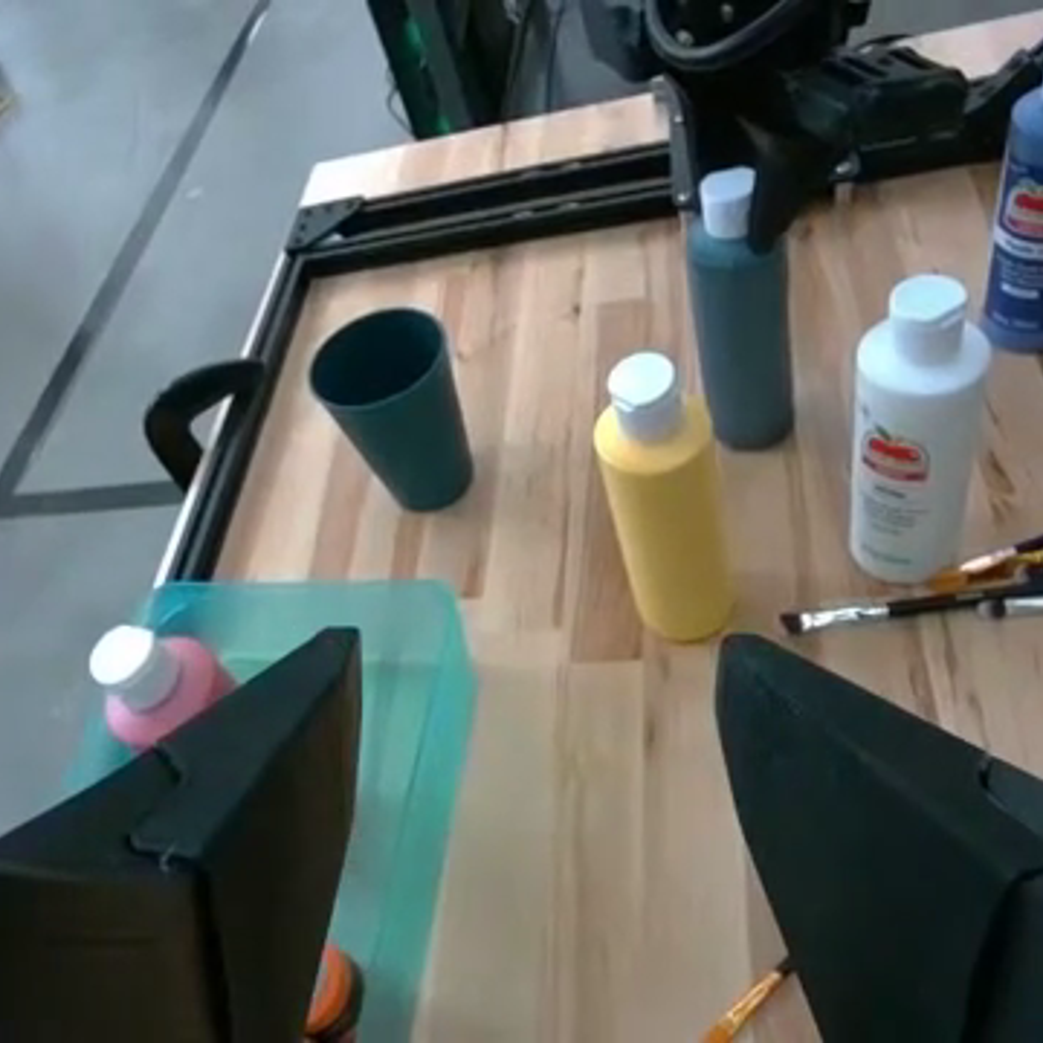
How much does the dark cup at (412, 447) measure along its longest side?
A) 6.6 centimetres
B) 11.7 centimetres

B

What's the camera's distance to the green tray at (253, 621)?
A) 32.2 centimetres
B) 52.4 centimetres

B

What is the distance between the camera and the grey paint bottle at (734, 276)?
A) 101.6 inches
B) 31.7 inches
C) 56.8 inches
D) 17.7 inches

D

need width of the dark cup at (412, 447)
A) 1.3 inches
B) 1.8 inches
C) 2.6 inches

C

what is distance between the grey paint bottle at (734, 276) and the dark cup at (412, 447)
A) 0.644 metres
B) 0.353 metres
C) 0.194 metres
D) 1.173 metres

C

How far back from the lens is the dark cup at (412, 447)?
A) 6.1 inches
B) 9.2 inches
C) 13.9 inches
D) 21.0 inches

D

